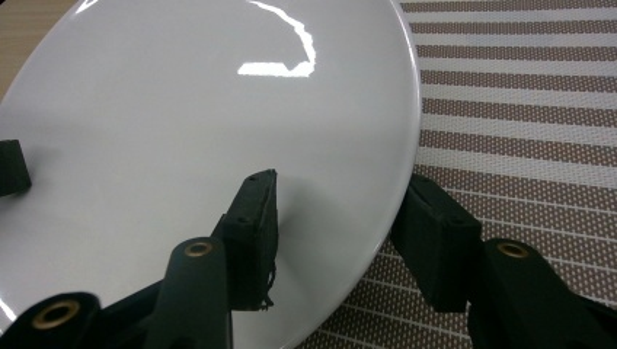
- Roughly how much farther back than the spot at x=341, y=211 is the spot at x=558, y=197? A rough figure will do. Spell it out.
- five centimetres
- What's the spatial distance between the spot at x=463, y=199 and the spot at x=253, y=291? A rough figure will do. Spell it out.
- twelve centimetres
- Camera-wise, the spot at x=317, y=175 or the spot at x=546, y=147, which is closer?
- the spot at x=317, y=175
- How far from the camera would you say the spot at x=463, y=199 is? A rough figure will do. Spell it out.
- fifteen centimetres
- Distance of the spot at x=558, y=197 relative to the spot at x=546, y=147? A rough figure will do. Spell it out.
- three centimetres
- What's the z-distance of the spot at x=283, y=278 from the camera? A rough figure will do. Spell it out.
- eight centimetres
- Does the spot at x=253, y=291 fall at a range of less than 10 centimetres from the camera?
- yes
